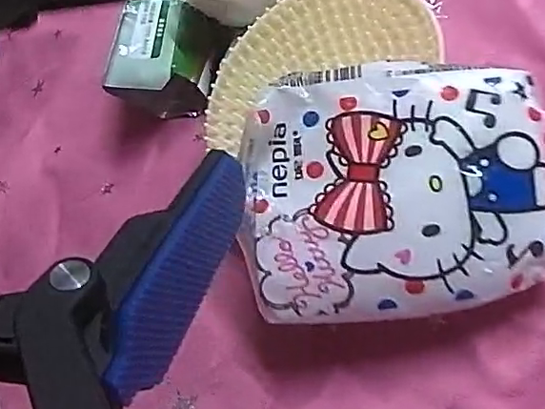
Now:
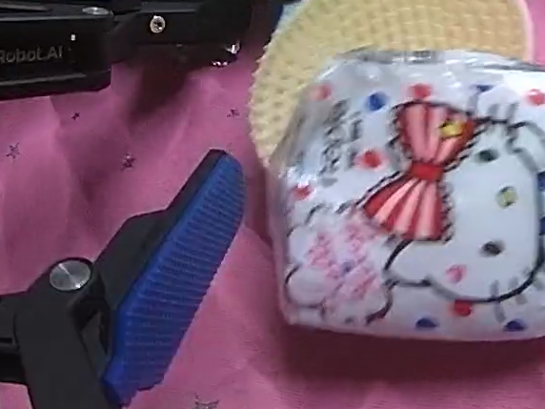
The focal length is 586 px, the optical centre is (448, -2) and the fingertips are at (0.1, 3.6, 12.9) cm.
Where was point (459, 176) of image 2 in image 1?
[392, 173]
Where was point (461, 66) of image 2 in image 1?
[380, 76]
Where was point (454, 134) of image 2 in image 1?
[382, 137]
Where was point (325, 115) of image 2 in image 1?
[269, 137]
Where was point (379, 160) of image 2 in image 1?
[321, 170]
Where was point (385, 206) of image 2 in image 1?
[332, 209]
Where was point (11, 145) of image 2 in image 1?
[1, 180]
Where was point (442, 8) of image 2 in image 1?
[361, 27]
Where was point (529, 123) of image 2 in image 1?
[446, 117]
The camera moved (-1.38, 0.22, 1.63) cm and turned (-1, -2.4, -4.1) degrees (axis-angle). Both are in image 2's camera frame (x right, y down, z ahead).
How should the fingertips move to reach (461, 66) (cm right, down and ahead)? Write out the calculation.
Same point in image 1: (380, 76)
Lens distortion: small
Corrected for the turn = (380, 76) rotated by (1, 2.4, 4.1) degrees = (400, 61)
Parallax in x = 400 - 461 = -61 px
Pixels from centre = 400 - 448 = -48 px
Depth = (focal length · move right - pixels from centre · move ahead) / parallax = (586 · (-1.38) - (-48) · 1.63) / (-61) = (-808.68 - (-78.24)) / (-61) = -730.44 / (-61) = 12.0 cm
Right of the camera = (x - centre x) · depth / focal length = (461 - 448) · 12.0 / 586 = 0.3 cm
Down from the camera = (y - centre y) · depth / focal length = (66 - (-2)) · 12.0 / 586 = 1.4 cm
Offset = (right, down, depth) - fingertips = (0.3, 1.4, 12.0) - (0.1, 3.6, 12.9) = (0.2, -2.2, -0.9) cm
If I closed now, would that point be between the fingertips? no
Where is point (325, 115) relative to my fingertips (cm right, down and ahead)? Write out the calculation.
Same point in image 1: (269, 137)
Lens distortion: too large to triangulate
Depth ≈ 12.2 cm
Right of the camera = (x - centre x) · depth / focal length = (325 - 448) · 12.2 / 586 = -2.6 cm
Down from the camera = (y - centre y) · depth / focal length = (115 - (-2)) · 12.2 / 586 = 2.4 cm
Offset = (right, down, depth) - fingertips = (-2.6, 2.4, 12.2) - (0.1, 3.6, 12.9) = (-2.7, -1.2, -0.7) cm
If I closed now, would that point be between the fingertips? maybe
